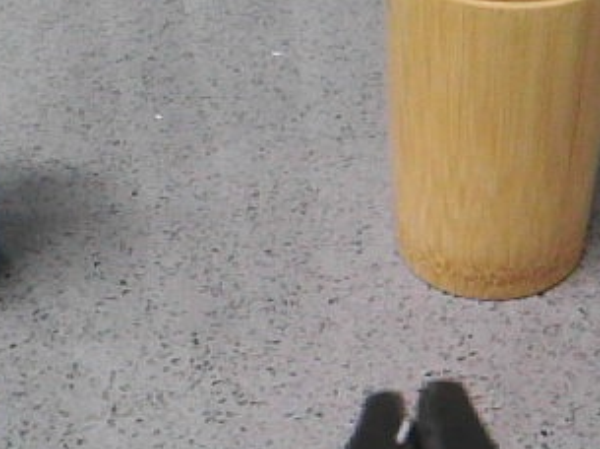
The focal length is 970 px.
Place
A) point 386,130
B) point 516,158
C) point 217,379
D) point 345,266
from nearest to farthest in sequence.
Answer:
point 516,158
point 217,379
point 345,266
point 386,130

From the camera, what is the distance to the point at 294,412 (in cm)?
32.9

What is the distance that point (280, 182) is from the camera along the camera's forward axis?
417 millimetres

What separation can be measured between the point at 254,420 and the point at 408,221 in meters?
0.087

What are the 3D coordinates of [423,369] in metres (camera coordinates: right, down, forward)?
(0.043, 0.050, 0.337)

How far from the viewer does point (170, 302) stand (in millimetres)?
370

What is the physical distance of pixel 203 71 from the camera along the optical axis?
1.581ft

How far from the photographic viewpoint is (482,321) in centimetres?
35.0

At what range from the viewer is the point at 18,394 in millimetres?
345

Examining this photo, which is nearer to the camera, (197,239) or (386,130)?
(197,239)

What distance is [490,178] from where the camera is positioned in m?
0.316

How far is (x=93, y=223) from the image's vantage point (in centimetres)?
40.6

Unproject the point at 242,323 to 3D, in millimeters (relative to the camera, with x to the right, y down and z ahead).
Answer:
(-20, 36, 359)

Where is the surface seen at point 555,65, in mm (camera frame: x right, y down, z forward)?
(77, -48, 287)

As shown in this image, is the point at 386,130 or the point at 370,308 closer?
the point at 370,308

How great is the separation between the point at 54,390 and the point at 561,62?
202mm

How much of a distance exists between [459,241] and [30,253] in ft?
0.560

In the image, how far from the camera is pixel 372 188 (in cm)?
41.0

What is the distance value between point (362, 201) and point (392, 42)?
0.370 ft

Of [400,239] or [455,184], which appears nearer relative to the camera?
[455,184]

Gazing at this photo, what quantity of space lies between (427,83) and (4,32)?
0.985 feet

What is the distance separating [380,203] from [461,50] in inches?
5.04

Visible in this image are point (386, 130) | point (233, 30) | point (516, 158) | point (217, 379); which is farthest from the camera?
point (233, 30)
